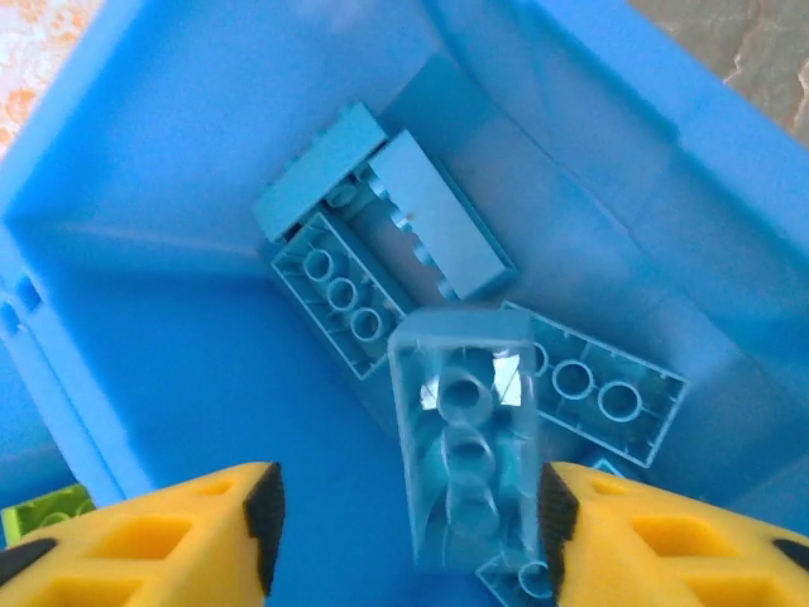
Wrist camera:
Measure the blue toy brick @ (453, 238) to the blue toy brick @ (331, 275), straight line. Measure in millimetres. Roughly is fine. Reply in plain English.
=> Straight line: 55 mm.
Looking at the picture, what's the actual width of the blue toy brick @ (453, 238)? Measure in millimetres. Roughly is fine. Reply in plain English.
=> Something like 22 mm.
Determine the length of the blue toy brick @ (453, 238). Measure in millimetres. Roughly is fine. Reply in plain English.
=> Around 65 mm long.
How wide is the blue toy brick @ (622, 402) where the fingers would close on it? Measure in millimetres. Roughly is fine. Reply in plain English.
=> Best guess: 31 mm.
